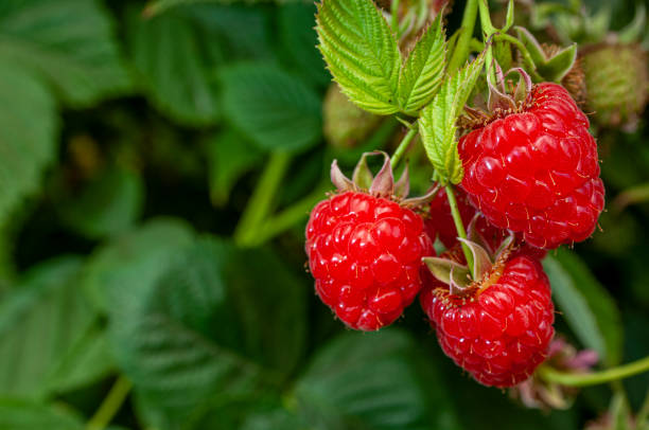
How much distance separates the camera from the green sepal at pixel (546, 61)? 144 mm
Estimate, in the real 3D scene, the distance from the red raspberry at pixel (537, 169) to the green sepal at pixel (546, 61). 21 mm
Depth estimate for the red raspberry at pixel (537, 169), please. 133 mm
